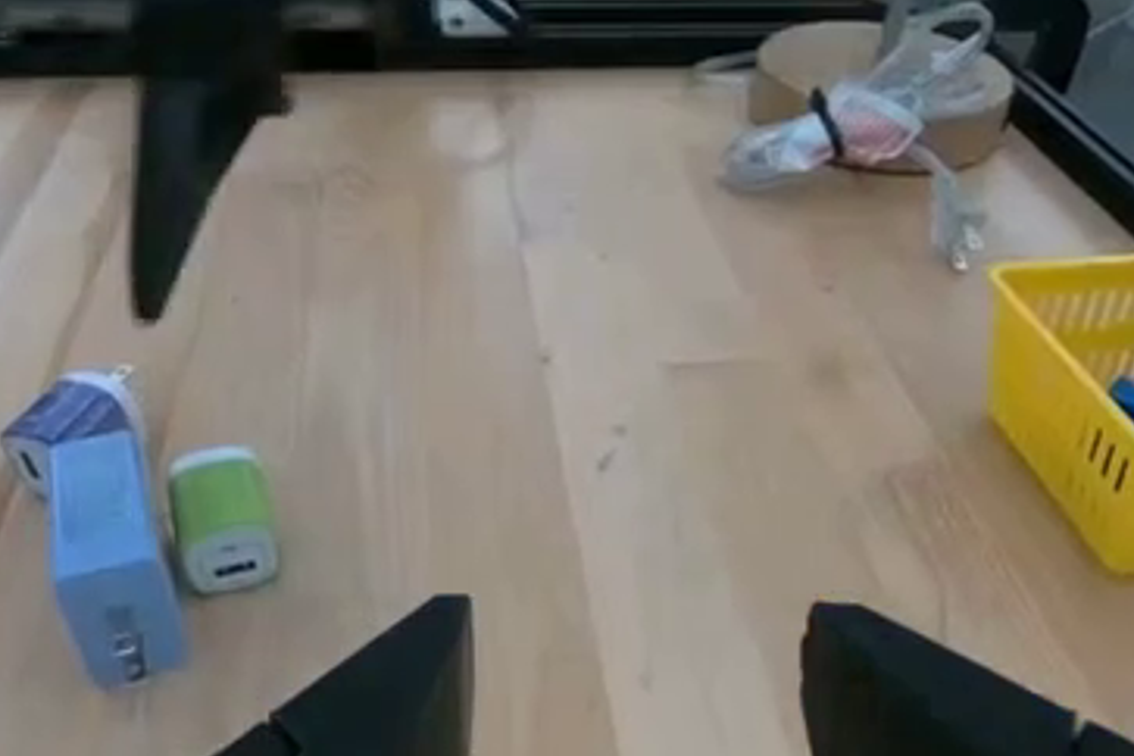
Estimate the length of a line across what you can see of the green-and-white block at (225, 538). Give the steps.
Actual size ~ 4.6 cm
Edges: (210, 447), (234, 592)
Apparent size = sqrt((234 - 210)**2 + (592 - 447)**2) = 147 px
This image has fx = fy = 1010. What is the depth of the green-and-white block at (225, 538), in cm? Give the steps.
Depth = focal length * actual size / apparent size = 1010 * 4.6 / 147 = 31.6 cm
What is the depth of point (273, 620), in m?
0.309
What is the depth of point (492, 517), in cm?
34.4
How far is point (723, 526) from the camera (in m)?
0.344
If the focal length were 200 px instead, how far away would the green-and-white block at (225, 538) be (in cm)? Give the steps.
Depth = focal length * actual size / apparent size = 200 * 4.6 / 147 = 6.3 cm
